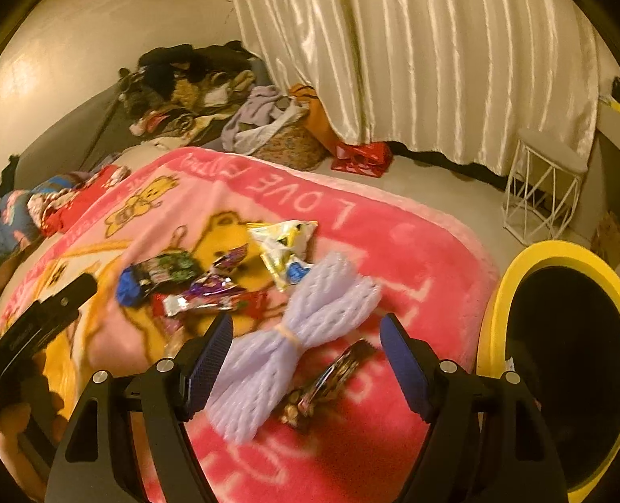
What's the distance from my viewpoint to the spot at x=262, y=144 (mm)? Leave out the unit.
1257
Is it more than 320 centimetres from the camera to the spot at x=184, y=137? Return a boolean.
False
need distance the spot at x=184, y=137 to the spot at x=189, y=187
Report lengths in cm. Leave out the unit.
124.1
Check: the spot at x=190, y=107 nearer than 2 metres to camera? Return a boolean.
True
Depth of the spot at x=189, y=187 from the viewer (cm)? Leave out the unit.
39.6
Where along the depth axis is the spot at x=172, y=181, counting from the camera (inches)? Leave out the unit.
18.6
